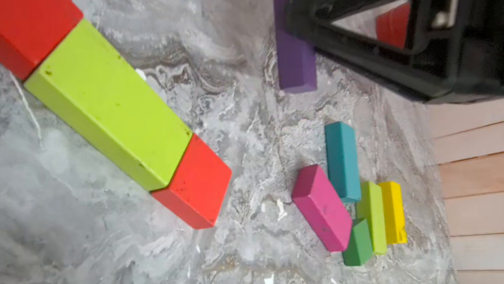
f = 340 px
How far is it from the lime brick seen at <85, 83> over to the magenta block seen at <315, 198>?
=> approximately 16 cm
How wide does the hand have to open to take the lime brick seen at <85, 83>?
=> approximately 3 cm
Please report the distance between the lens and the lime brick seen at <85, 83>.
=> approximately 12 cm
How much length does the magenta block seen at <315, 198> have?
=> approximately 6 cm
